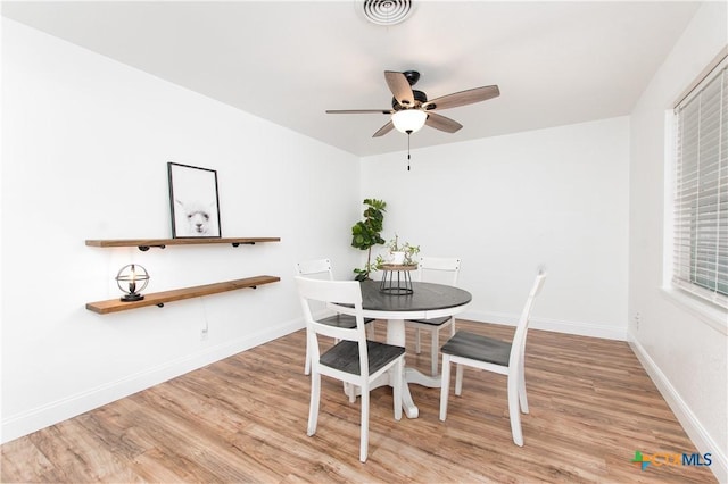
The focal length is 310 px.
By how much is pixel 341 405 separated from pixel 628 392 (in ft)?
7.06

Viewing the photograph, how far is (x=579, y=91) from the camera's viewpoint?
111 inches

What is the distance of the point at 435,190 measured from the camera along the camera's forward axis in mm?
4641

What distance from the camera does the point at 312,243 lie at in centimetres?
429

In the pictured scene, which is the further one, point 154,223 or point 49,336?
point 154,223

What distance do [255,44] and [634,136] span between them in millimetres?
3734

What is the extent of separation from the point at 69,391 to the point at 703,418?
3852 millimetres

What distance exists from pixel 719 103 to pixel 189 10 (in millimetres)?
3024

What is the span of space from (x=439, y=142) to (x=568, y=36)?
94.9 inches

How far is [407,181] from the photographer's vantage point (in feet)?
15.9

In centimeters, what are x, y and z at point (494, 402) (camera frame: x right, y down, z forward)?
(93, 115, 224)

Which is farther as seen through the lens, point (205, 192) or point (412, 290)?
point (205, 192)

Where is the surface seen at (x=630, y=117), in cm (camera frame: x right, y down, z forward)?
(288, -135, 340)

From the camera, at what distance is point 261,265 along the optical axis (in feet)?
11.6

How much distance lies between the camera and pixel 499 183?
418cm

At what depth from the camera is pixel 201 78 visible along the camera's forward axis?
2.62m

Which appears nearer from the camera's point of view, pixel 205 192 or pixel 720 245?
pixel 720 245

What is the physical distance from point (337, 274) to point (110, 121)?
3.18 meters

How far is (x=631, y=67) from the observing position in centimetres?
242

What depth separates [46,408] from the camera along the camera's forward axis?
2.01 meters

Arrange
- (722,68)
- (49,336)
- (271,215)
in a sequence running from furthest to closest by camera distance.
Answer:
(271,215), (49,336), (722,68)

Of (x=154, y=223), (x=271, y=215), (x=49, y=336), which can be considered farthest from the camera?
(x=271, y=215)

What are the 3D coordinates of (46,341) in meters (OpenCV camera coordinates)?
(-2.05, 0.64, 2.03)
